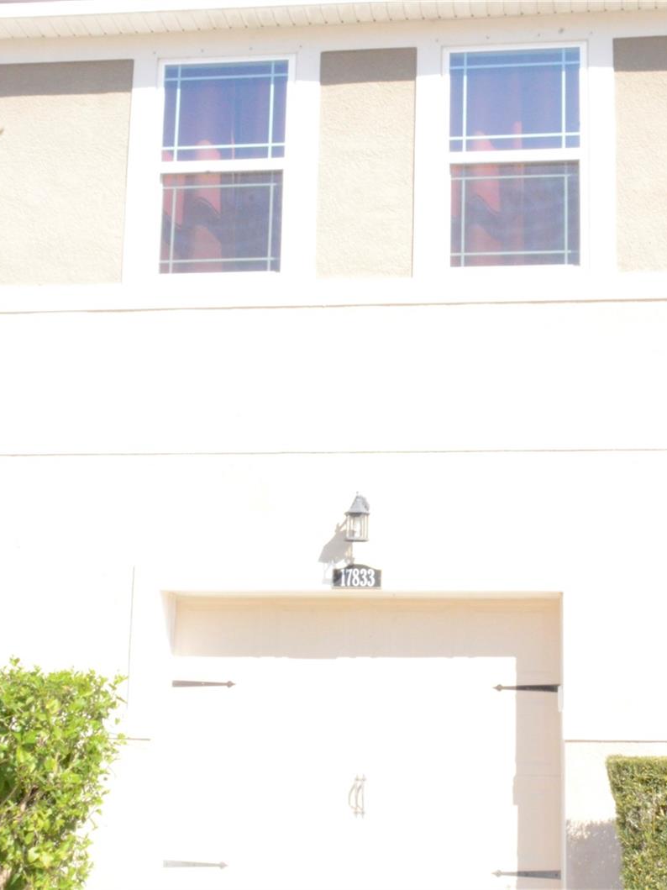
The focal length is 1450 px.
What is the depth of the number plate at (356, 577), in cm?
879.5
